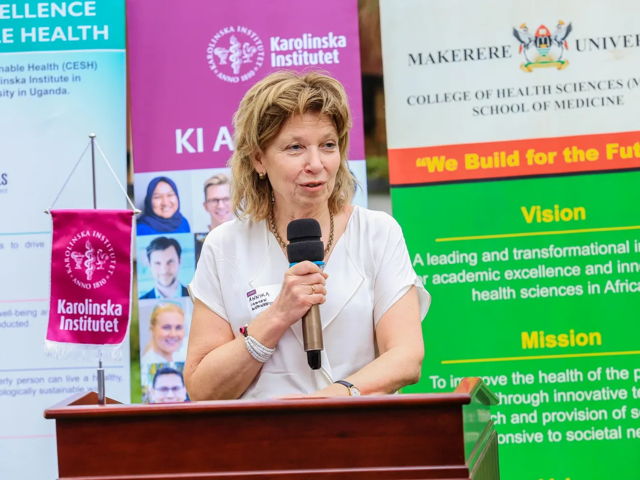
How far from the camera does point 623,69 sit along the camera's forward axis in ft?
24.3

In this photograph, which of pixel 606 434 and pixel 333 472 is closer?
pixel 333 472

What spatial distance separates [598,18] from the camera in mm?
7430

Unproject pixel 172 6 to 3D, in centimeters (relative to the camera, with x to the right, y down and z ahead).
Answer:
(-74, -117, 773)

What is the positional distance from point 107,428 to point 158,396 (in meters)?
4.36

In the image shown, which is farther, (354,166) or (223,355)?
(354,166)

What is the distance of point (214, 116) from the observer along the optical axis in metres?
7.73

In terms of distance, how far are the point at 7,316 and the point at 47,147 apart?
2.86 feet

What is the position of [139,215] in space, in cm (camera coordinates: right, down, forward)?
(-88, -12, 758)

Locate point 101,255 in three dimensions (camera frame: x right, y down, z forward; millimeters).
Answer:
(-957, 66, 6737)

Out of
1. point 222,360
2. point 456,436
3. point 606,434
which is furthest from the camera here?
point 606,434

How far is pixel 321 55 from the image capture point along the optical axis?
301 inches

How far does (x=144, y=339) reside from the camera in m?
7.60

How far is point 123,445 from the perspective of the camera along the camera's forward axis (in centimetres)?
319

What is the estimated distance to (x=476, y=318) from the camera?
24.7 ft

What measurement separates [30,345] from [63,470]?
4595 millimetres

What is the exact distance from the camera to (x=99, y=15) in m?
7.73

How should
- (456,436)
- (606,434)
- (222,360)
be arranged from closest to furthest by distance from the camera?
1. (456,436)
2. (222,360)
3. (606,434)

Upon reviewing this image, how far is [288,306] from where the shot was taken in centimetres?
370

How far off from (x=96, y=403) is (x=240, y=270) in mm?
644

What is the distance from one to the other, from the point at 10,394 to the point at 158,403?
471cm

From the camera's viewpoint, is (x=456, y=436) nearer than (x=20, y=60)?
Yes

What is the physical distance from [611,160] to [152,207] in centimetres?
225
